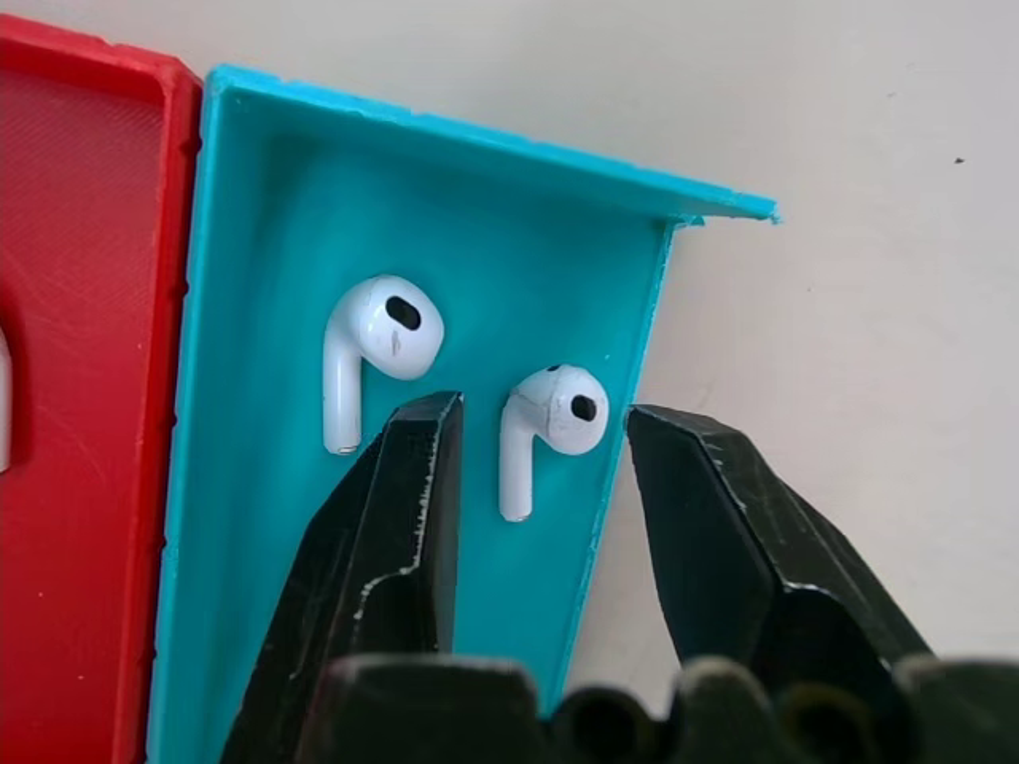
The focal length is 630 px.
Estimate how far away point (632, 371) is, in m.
0.123
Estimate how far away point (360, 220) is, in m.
0.108
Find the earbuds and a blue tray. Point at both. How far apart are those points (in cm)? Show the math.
Earbuds: pixel (551, 417), depth ≈ 10.8 cm
Blue tray: pixel (285, 287), depth ≈ 10.8 cm
Difference across the image ≈ 5.1 cm
Depth difference = 10.8 - 10.8 = 0.0 cm
Total distance = √(difference across the image² + depth difference²) = √(5.1² + 0.0²) = 5.1 cm
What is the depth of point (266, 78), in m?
0.072
